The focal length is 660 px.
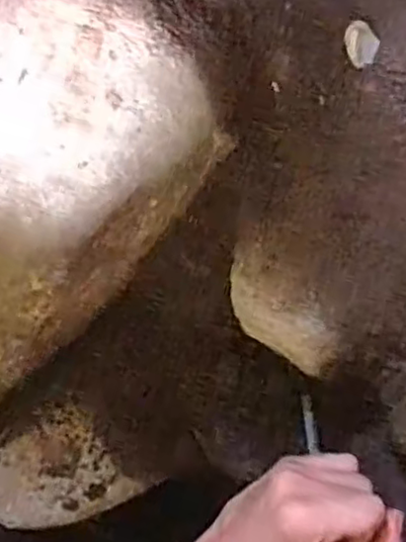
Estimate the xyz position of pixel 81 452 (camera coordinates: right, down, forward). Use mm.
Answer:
(-94, 139, 512)

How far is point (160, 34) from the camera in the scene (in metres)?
0.40

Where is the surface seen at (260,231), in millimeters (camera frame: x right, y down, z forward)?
(40, -28, 463)

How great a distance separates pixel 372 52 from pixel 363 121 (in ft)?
0.16

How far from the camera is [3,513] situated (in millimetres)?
502

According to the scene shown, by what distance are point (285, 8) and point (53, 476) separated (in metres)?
0.39

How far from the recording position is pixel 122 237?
0.44 metres

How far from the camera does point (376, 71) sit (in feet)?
1.53

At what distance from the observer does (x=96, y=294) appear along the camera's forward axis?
48.0 cm

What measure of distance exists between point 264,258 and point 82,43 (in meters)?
0.18

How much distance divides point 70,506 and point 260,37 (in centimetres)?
37.7

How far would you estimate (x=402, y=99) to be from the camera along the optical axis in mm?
456

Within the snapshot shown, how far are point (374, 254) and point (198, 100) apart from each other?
0.15m

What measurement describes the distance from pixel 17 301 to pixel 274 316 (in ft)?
0.57

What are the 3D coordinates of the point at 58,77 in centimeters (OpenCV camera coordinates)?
(-8.3, -11.2, 37.2)

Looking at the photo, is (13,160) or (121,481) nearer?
(13,160)

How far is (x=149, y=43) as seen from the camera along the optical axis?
1.278 ft

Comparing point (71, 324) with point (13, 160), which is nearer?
point (13, 160)

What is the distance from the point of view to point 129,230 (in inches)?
17.33

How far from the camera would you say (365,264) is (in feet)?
1.44
